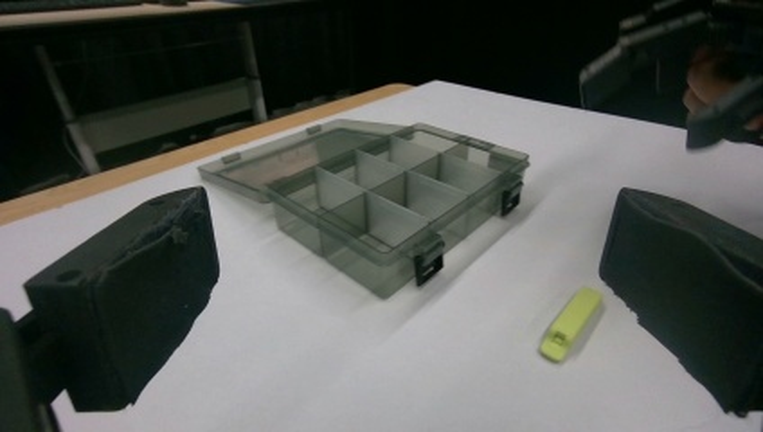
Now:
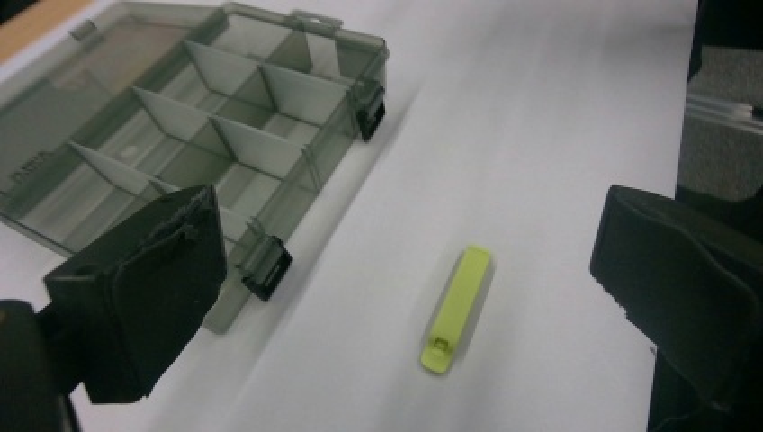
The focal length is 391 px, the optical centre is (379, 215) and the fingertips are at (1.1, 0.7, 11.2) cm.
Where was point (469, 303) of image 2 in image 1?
[584, 317]
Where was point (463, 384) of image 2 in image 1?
[575, 373]
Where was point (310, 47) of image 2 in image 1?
[469, 155]
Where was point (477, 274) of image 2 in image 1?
[591, 302]
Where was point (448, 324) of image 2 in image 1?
[566, 326]
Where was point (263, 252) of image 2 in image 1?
[433, 244]
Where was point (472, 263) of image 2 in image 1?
[586, 295]
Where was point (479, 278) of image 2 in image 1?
[592, 306]
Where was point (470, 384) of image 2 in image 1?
[582, 375]
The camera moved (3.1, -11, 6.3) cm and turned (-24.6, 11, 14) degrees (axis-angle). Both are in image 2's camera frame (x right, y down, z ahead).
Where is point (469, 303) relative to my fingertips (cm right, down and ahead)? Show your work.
In image 1: (584, 317)
Lens distortion: small
Corrected for the turn = (584, 317) rotated by (24.6, -11, -14) degrees = (494, 106)
Shift in y = 106 - 303 = -197 px
Pixels from centre = 106 - 215 = -109 px
Depth = (focal length * move down - pixels from centre * move ahead) / shift = (391 * (-11) - (-109) * 6.3) / (-197) = (-4301 - (-686.7)) / (-197) = -3614.3 / (-197) = 18.3 cm
Right of the camera = (x - centre x) * depth / focal length = (469 - 379) * 18.3 / 391 = 4.2 cm
Down from the camera = (y - centre y) * depth / focal length = (303 - 215) * 18.3 / 391 = 4.1 cm
Offset = (right, down, depth) - fingertips = (4.2, 4.1, 18.3) - (1.1, 0.7, 11.2) = (3.1, 3.4, 7.1) cm
Between the fingers? no
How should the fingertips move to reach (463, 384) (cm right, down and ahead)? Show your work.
In image 1: (575, 373)
Lens distortion: small
Corrected for the turn = (575, 373) rotated by (24.6, -11, -14) degrees = (490, 157)
Shift in y = 157 - 384 = -227 px
Pixels from centre = 157 - 215 = -58 px
Depth = (focal length * move down - pixels from centre * move ahead) / shift = (391 * (-11) - (-58) * 6.3) / (-227) = (-4301 - (-365.4)) / (-227) = -3935.6 / (-227) = 17.3 cm
Right of the camera = (x - centre x) * depth / focal length = (463 - 379) * 17.3 / 391 = 3.7 cm
Down from the camera = (y - centre y) * depth / focal length = (384 - 215) * 17.3 / 391 = 7.5 cm
Offset = (right, down, depth) - fingertips = (3.7, 7.5, 17.3) - (1.1, 0.7, 11.2) = (2.6, 6.8, 6.1) cm
Between the fingers? no
